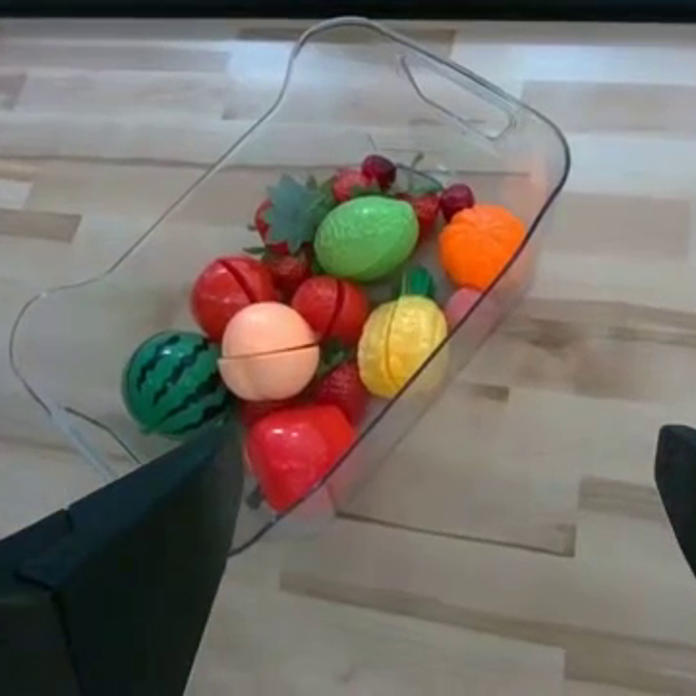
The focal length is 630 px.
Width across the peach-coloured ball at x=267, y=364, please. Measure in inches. 1.9
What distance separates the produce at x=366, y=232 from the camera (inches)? 13.9
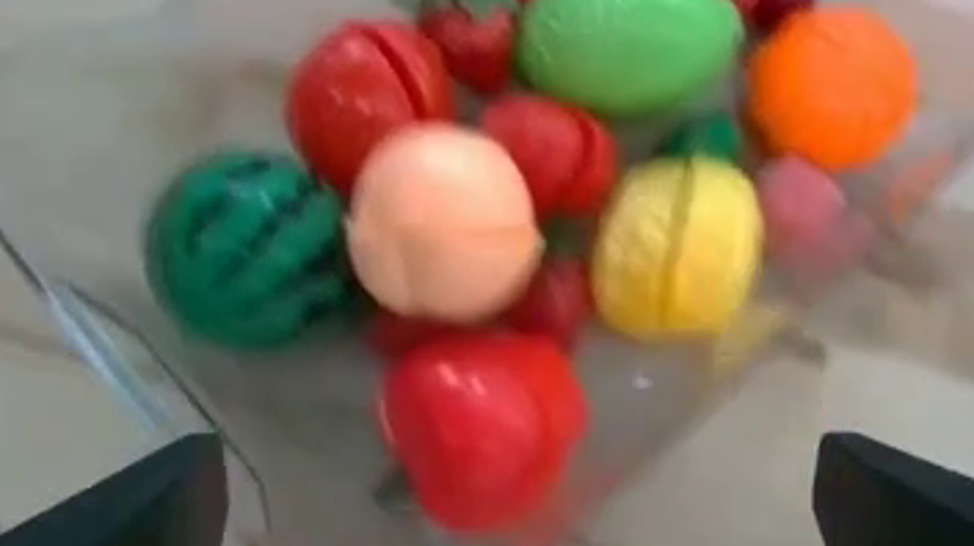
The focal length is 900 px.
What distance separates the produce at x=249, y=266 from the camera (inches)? 9.7
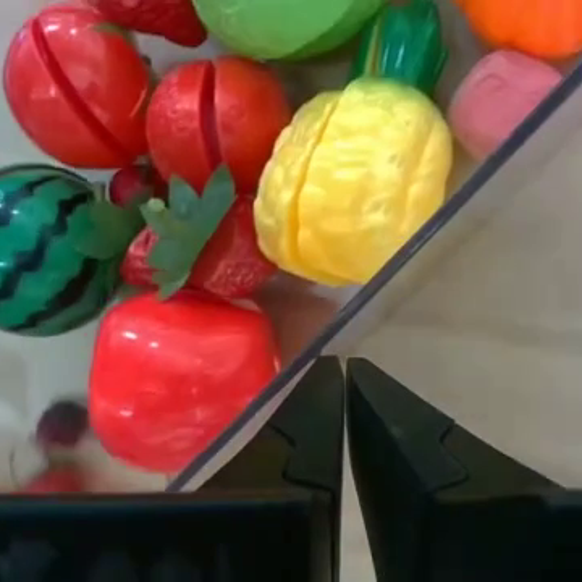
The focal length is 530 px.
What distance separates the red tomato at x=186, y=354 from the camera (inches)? 6.0
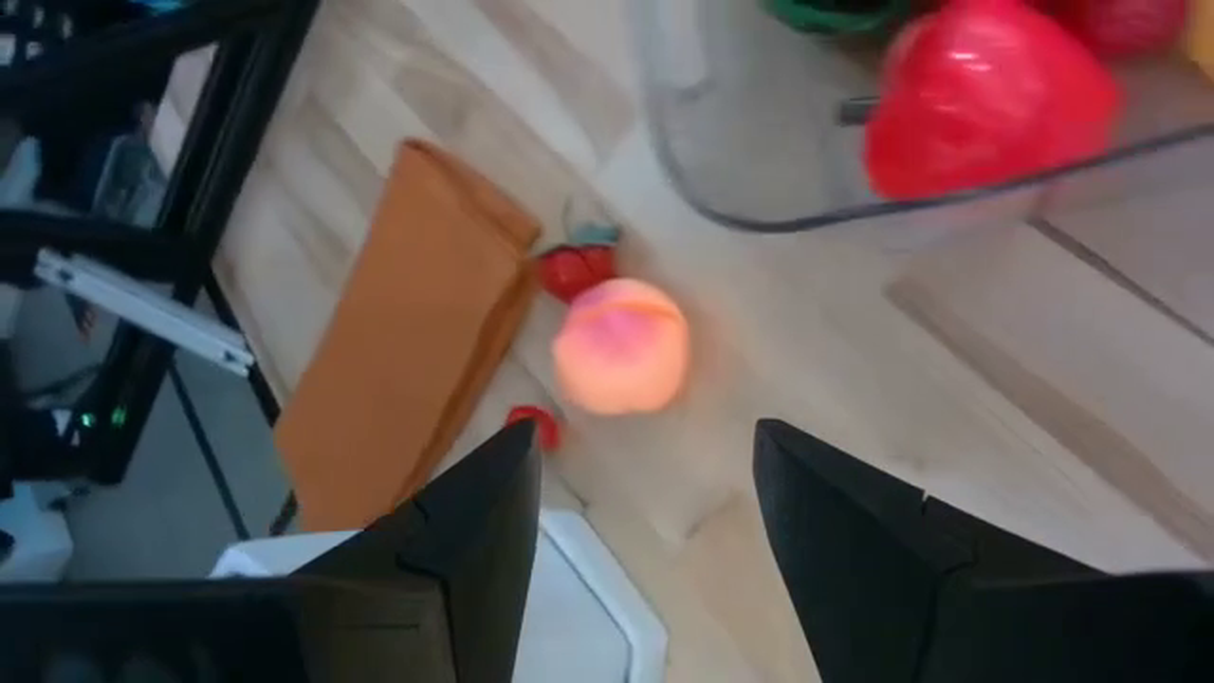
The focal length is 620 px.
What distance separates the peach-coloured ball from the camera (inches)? 8.9
